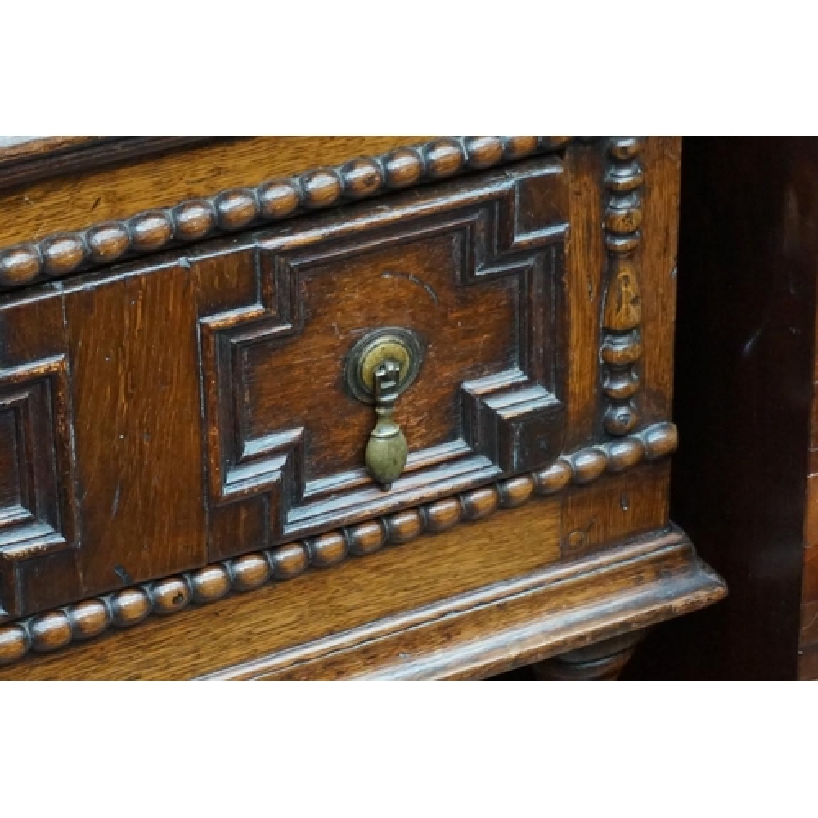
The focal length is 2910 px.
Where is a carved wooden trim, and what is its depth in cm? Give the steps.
Position in the image: (485, 401)
Opposite edges: (210, 483), (566, 231)
Size in pixels = √((566 − 210)² + (483 − 231)²) = 436 px
True size ≈ 22.3 cm
Distance = focal length × true size / size in pixels = 2910 × 22.3 / 436 = 148.8 cm
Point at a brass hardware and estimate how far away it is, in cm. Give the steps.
Position in the image: (382, 390)
Opposite edges: (385, 329), (385, 489)
Size in pixels = 489 − 329 = 160 px
True size ≈ 8.2 cm
Distance = focal length × true size / size in pixels = 2910 × 8.2 / 160 = 149.1 cm
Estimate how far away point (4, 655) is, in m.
1.455
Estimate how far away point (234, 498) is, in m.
1.472
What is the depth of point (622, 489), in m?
1.612
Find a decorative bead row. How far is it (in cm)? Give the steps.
Position in the image: (624, 285)
Opposite edges: (620, 432), (624, 138)
Size in pixels = √((624 − 620)² + (432 − 138)²) = 294 px
True size ≈ 15.6 cm
Distance = focal length × true size / size in pixels = 2910 × 15.6 / 294 = 154.4 cm
